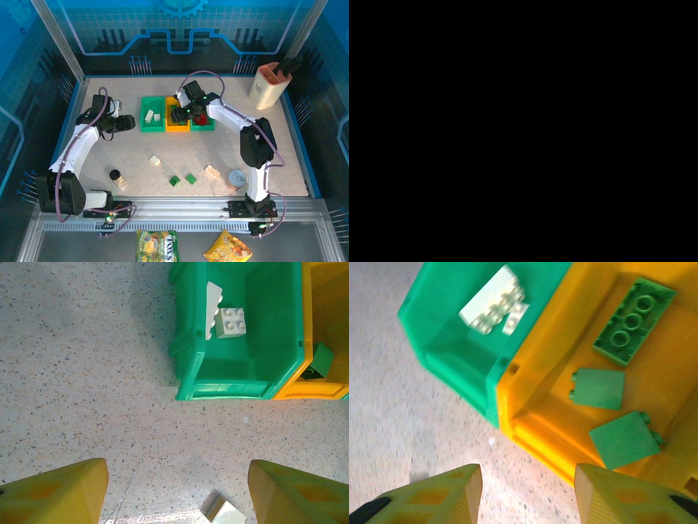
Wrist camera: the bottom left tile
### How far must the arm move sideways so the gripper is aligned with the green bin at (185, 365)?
right 7 mm

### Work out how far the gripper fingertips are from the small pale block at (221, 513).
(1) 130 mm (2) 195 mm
2

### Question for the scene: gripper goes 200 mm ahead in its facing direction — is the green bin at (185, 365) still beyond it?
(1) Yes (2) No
2

